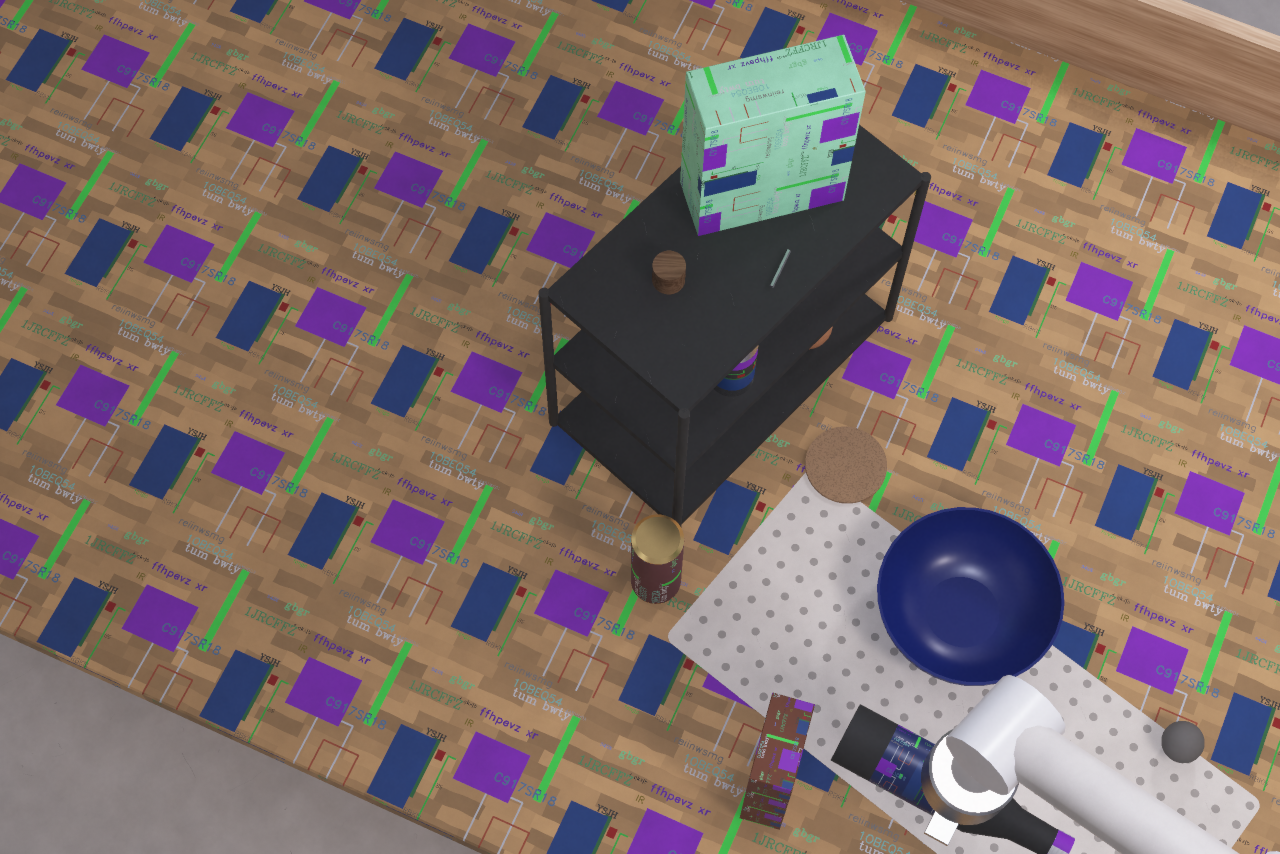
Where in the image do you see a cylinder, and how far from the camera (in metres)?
(668, 272), 1.954 metres

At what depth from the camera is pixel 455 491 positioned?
7.325 feet

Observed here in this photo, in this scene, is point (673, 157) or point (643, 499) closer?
point (643, 499)

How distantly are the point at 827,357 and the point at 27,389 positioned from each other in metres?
0.88

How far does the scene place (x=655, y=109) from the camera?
2.42m

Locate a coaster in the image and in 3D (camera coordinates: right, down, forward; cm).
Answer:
(846, 465), at (22.3, 4.2, 224.3)

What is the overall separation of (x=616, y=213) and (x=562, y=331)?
161 mm

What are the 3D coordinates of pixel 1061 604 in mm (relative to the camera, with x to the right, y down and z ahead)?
(432, 182, 2123)

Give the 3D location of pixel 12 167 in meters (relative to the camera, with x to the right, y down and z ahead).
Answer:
(-0.722, -0.299, 2.385)

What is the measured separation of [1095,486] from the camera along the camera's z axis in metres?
2.24

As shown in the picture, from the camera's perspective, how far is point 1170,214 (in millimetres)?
2373

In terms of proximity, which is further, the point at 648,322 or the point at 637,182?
the point at 637,182

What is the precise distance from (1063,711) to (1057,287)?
0.49 m

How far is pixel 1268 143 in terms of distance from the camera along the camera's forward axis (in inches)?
94.94

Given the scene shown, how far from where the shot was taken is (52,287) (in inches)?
91.54

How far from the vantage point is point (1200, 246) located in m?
2.36

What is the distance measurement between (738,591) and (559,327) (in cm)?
36.5

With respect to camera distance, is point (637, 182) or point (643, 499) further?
point (637, 182)

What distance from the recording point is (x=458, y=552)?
2205 millimetres
